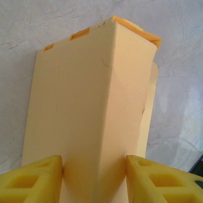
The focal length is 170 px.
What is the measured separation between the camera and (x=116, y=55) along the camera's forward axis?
0.251 feet

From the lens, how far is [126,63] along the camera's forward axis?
0.268ft

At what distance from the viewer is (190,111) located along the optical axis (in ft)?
1.207

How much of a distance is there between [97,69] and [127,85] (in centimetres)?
1.7

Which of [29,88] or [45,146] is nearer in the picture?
[45,146]

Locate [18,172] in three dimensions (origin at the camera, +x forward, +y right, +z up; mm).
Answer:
(69, -36, -31)

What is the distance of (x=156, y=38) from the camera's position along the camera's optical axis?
9.4 centimetres

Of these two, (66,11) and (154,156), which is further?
(154,156)

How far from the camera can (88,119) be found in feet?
0.271

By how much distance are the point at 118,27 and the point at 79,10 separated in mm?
119

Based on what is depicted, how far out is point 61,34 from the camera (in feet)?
0.533

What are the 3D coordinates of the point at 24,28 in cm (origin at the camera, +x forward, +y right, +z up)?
(14.0, -6.7, 6.4)

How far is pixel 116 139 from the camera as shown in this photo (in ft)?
0.272

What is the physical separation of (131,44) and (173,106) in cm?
26.7

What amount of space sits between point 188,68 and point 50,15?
29.3 cm

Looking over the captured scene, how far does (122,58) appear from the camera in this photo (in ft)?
0.261

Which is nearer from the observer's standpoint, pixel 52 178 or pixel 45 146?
pixel 52 178
